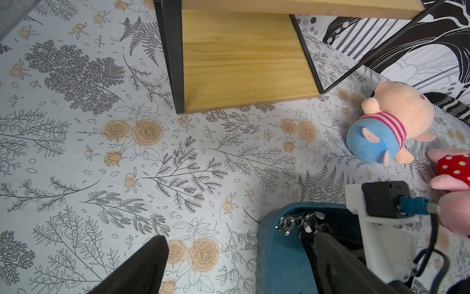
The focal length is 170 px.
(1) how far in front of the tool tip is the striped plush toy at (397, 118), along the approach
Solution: 22.9 centimeters.
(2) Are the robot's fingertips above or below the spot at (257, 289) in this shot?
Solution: Above.
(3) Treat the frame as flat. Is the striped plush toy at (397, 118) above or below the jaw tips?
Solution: Above.
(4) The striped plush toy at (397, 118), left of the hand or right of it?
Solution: Right.
